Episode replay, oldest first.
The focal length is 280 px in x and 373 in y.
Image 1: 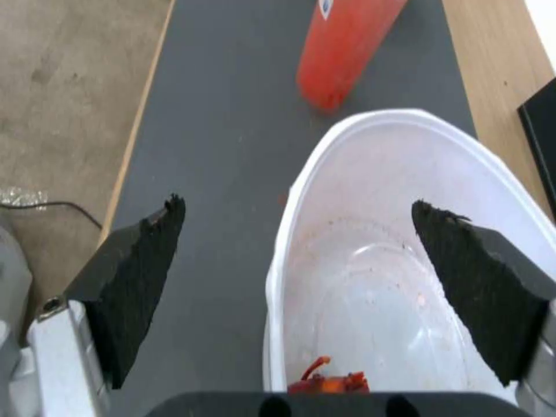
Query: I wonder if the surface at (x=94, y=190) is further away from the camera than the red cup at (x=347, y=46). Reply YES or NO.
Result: YES
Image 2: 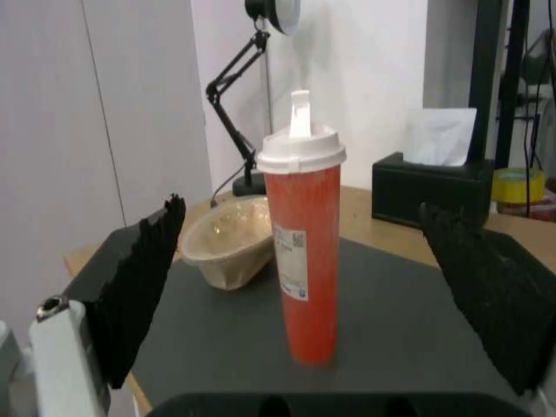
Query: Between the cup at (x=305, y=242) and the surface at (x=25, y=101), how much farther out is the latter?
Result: The gap is 582 millimeters.
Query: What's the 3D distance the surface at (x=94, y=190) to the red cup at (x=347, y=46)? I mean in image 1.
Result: It comes to 950 millimeters.
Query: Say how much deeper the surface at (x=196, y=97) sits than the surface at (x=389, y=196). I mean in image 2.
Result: Estimated 645 millimeters.
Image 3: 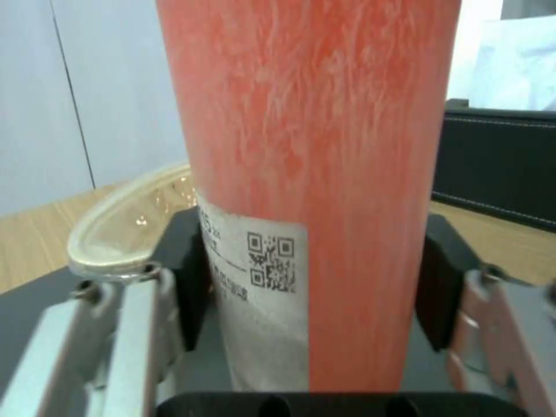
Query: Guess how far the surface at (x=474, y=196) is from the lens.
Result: About 361 millimeters.
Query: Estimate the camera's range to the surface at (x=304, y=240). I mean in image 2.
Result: 266 millimeters.
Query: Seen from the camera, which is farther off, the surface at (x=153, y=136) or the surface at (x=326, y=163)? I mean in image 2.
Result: My answer is the surface at (x=153, y=136).
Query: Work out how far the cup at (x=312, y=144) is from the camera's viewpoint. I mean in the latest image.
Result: The cup at (x=312, y=144) sits about 57 millimeters away.
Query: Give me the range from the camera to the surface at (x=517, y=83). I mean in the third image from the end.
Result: About 473 millimeters.
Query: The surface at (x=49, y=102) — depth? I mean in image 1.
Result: Around 968 millimeters.
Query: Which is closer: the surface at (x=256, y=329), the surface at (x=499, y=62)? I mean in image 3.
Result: The surface at (x=256, y=329), it seems.
